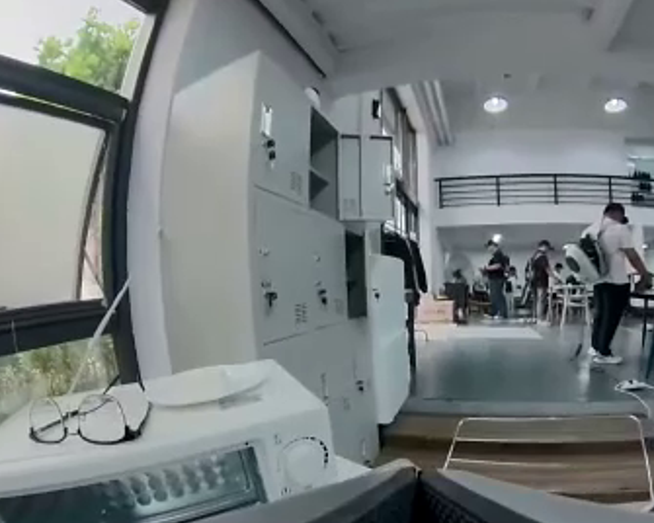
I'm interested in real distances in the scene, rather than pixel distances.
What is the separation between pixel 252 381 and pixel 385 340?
1.36 m

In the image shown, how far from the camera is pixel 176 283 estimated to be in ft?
3.21

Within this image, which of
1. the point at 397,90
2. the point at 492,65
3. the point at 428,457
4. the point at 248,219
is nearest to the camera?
the point at 248,219

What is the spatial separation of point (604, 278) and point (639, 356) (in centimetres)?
106.7

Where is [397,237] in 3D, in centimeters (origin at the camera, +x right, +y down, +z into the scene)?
(73.9, -27.7, 314.2)

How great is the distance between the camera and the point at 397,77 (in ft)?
6.67

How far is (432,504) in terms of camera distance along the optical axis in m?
0.07

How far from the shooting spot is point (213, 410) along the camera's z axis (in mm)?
283

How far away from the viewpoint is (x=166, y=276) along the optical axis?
3.312 ft

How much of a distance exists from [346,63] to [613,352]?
3804 mm

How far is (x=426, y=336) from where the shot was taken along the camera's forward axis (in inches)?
156.85

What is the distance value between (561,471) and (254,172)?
1.87 meters

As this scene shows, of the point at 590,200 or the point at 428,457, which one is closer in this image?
the point at 428,457

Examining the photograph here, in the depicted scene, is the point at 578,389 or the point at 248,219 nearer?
the point at 248,219

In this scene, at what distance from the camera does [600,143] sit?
3.82 m

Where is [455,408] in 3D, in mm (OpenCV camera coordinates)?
(830, 976, 1656)

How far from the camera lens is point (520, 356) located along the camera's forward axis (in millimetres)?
2536

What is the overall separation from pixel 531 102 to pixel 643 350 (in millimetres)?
4744

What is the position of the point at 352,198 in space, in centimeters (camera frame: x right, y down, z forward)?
(10.7, -28.6, 134.9)

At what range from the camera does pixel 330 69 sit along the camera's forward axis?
215.7 cm

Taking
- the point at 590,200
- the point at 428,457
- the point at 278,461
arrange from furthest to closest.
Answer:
the point at 590,200 > the point at 428,457 > the point at 278,461

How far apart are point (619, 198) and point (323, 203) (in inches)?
222.69

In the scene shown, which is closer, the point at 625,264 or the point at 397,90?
the point at 625,264
